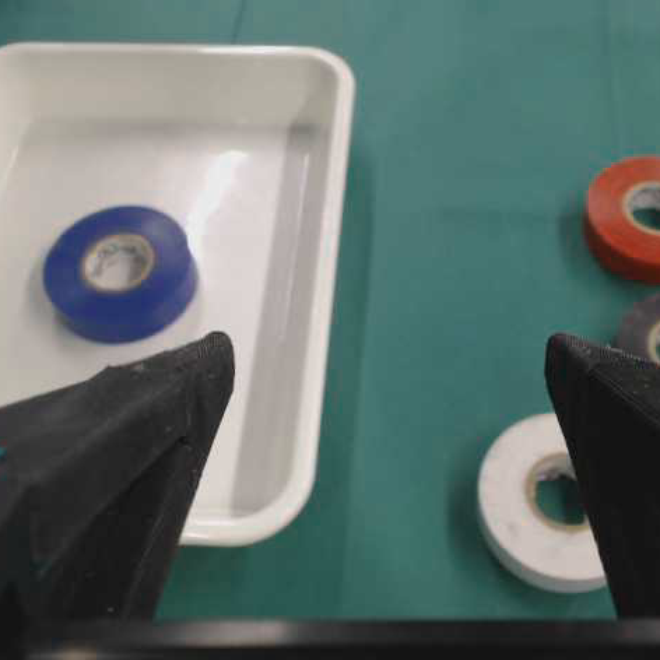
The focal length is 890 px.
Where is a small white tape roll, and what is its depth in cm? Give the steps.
Location: (553, 555)
Edge pixels: (506, 430), (555, 590)
Size in the image = sqrt((555 - 506)^2 + (590 - 430)^2) = 167 px
Physical size: about 7.3 cm
Depth = focal length * physical size / size in the image = 890 * 7.3 / 167 = 38.9 cm
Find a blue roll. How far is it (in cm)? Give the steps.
Location: (118, 271)
Edge pixels: (56, 306), (186, 241)
Size in the image = sqrt((186 - 56)^2 + (306 - 241)^2) = 145 px
Physical size: about 7.2 cm
Depth = focal length * physical size / size in the image = 890 * 7.2 / 145 = 44.2 cm
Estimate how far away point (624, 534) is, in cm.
13.2
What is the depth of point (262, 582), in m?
0.390
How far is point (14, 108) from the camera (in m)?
0.538
